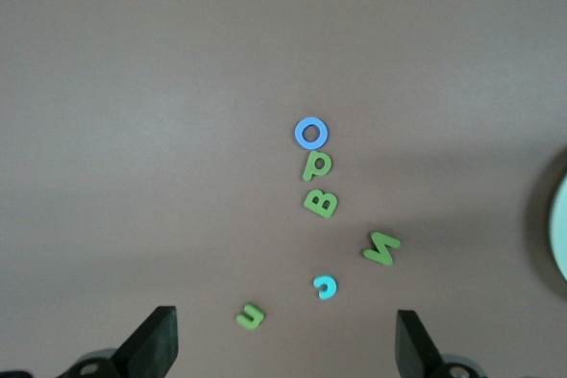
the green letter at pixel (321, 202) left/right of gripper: right
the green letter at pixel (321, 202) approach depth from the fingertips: 9.0 in
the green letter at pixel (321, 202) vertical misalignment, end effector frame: up 1.0 in
